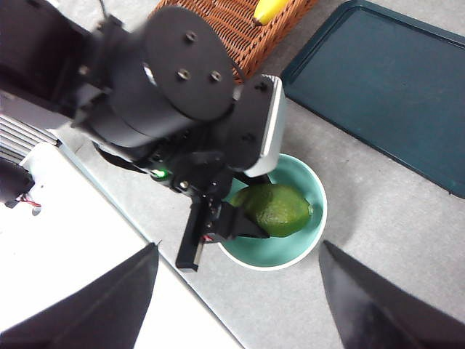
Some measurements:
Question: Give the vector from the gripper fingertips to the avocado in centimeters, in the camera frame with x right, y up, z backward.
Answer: 3.4, -0.4, -17.8

